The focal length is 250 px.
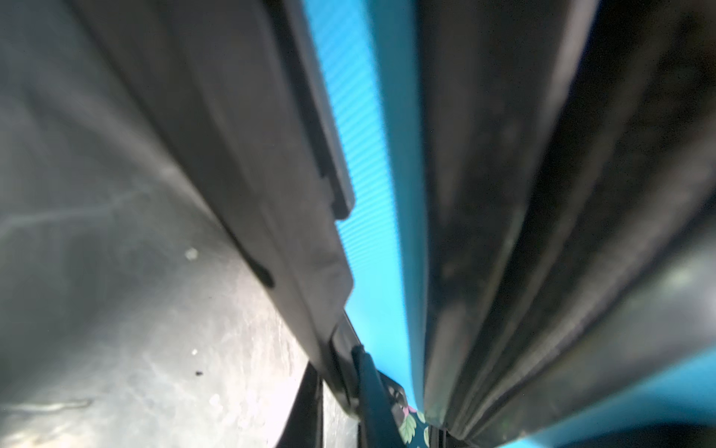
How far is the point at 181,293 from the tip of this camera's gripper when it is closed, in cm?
6.6

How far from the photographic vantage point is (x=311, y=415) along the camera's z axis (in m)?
0.065

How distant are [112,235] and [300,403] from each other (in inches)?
2.80

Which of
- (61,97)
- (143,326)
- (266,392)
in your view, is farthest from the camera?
(266,392)

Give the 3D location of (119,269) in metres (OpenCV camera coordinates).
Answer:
(-0.069, 0.012, 0.077)

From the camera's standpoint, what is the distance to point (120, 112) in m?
0.072

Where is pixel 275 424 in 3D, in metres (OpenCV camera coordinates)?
(-0.044, 0.118, 0.160)

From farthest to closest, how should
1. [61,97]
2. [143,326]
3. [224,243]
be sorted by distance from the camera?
1. [224,243]
2. [143,326]
3. [61,97]

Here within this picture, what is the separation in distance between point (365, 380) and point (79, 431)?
0.086m

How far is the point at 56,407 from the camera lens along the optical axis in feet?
0.226

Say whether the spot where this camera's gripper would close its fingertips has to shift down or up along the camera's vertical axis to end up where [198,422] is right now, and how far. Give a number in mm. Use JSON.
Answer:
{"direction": "down", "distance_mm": 30}

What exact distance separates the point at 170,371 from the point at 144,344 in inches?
0.66

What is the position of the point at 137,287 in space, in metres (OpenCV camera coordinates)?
(-0.067, 0.019, 0.082)

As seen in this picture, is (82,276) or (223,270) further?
(223,270)

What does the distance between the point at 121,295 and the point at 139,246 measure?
15mm

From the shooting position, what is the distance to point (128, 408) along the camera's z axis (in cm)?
8.5

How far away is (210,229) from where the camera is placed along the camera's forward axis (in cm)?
10.1

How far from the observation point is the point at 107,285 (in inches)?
2.95

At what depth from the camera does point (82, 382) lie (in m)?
0.073

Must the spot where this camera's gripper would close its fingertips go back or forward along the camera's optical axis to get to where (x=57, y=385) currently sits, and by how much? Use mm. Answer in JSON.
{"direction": "back", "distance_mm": 26}

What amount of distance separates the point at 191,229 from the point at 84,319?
3.7 centimetres

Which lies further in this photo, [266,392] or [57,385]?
[266,392]

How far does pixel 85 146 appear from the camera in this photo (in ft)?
0.218

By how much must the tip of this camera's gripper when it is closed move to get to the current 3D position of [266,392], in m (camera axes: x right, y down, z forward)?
(-0.045, 0.041, 0.054)

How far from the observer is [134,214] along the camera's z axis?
0.257ft

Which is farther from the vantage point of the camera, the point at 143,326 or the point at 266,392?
the point at 266,392
